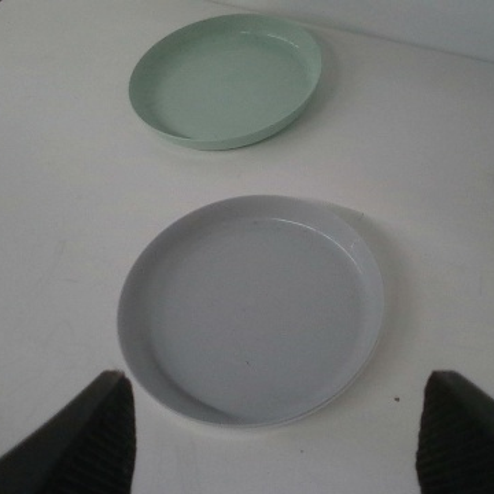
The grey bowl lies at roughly 456 mm from the camera.
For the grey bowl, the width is 190 mm.
